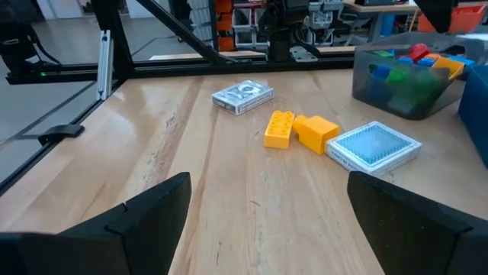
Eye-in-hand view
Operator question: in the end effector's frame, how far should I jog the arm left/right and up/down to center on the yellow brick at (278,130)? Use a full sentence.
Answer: It's 3.3cm to the right and 4.8cm down in the gripper's frame.
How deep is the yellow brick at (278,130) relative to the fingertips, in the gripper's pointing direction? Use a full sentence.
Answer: The approach depth from the fingertips to the yellow brick at (278,130) is about 21.5cm.
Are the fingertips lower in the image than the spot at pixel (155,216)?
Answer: No.
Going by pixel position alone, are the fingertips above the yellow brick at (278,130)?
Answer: No.
